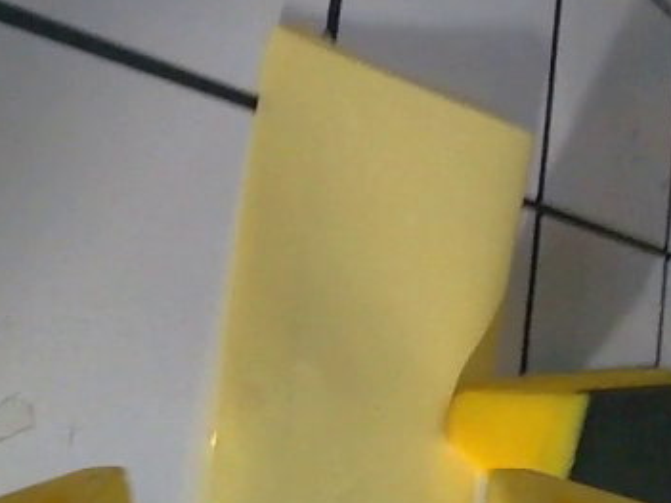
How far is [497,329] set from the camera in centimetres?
23.4

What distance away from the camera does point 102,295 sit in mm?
141

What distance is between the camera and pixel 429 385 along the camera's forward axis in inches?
8.29

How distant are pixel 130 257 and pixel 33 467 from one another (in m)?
0.042

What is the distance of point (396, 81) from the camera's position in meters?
0.198

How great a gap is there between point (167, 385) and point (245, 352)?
0.067ft

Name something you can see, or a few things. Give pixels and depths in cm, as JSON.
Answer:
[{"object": "paper", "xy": [354, 396], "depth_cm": 19.0}]

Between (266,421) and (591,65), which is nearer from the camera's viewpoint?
(266,421)

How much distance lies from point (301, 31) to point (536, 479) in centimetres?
12.0

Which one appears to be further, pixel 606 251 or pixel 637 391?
pixel 606 251

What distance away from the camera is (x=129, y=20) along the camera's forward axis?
0.471 feet

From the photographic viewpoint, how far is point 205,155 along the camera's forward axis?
0.514 ft

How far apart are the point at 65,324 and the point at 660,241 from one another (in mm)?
254

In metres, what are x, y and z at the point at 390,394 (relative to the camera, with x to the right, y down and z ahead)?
(0.014, 0.037, 0.200)

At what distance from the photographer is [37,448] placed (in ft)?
0.437

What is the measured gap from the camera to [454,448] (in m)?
0.219

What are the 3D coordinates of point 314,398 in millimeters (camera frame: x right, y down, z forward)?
(-5, 35, 180)
